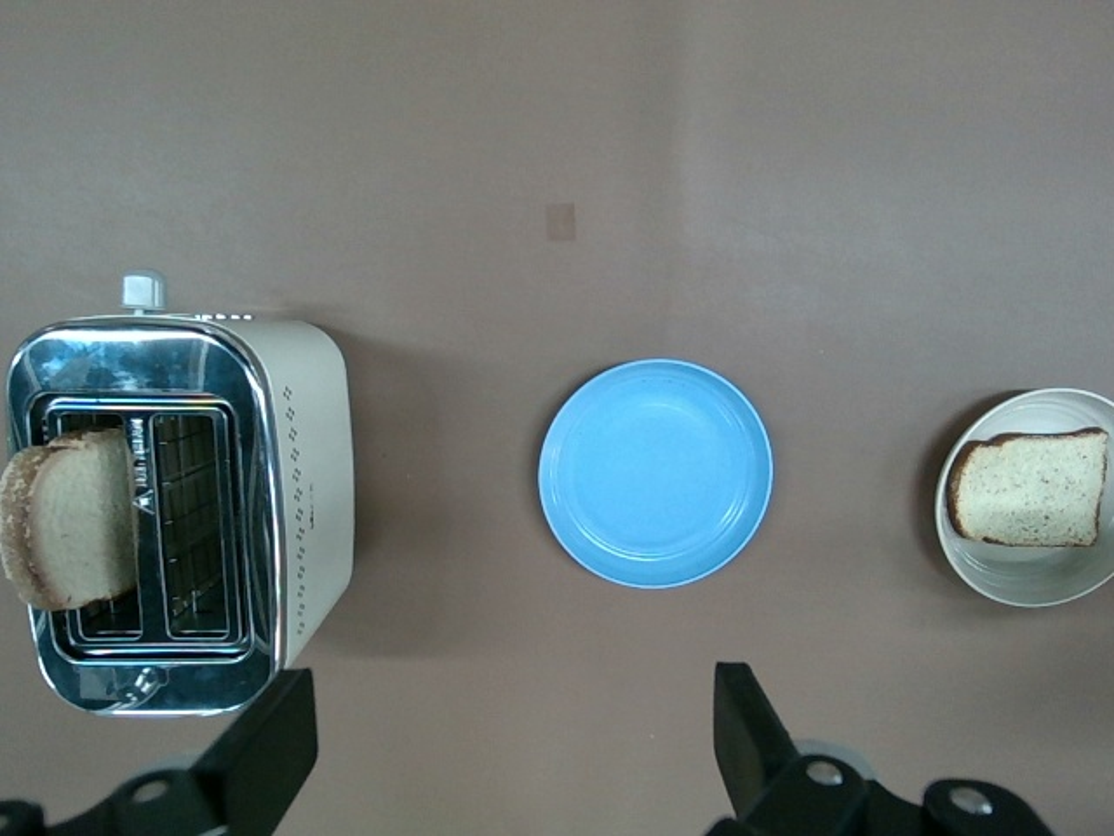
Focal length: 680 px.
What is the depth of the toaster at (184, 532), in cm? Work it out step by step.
Physical size ≈ 24.6 cm
Edge pixels: (174, 316), (194, 712)
Size in the image = √((194 − 174)² + (712 − 316)²) = 397 px
Distance from the camera = focal length × physical size / size in the image = 680 × 24.6 / 397 = 42.1 cm
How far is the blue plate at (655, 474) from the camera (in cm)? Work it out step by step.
Physical size ≈ 19.8 cm
Edge pixels: (540, 473), (771, 473)
Size in the image = 771 − 540 = 231 px
Distance from the camera = focal length × physical size / size in the image = 680 × 19.8 / 231 = 58.3 cm
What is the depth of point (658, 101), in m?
0.545
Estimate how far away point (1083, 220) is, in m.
0.573
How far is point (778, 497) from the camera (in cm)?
60.0
